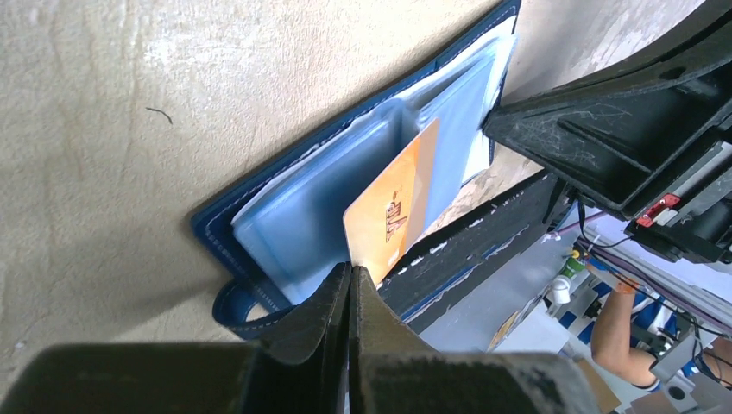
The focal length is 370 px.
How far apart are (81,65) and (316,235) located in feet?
0.289

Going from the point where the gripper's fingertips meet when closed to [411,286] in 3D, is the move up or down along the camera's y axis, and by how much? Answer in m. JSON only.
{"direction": "down", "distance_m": 0.029}

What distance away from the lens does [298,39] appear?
4.02 inches

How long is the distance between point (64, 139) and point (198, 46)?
3.5 cm

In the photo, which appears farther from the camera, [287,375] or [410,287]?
[410,287]

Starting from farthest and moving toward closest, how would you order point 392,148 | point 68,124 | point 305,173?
point 392,148
point 305,173
point 68,124

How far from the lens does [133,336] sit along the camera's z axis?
121 mm

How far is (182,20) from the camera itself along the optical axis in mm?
81

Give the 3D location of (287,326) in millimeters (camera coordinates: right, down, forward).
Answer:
(-19, 26, 84)

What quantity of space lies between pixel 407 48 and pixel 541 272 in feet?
2.083

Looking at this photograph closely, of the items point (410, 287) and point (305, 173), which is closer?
point (305, 173)

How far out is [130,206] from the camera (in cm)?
9.6

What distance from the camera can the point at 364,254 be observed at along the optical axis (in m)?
0.149

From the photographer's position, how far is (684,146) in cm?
16.6

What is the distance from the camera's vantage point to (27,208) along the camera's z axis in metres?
0.080

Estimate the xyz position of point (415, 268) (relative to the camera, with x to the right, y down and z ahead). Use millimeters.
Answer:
(30, 39, 251)

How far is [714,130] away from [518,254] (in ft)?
0.956

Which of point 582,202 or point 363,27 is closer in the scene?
point 363,27

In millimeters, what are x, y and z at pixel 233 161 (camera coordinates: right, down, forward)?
(-41, -14, 110)

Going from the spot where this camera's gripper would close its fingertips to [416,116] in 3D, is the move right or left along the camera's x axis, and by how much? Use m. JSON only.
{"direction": "right", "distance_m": 0.025}

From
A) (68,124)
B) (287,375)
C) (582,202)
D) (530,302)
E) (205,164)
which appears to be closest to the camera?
(287,375)

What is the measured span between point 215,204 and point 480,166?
0.532 ft

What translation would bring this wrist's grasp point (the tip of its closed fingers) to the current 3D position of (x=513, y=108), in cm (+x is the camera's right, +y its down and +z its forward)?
(8.0, -7.6, 4.1)

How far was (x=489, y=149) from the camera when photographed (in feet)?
0.735

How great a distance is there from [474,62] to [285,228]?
0.105 meters

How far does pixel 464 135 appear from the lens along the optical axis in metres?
0.182

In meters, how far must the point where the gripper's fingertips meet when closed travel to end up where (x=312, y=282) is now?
0.019
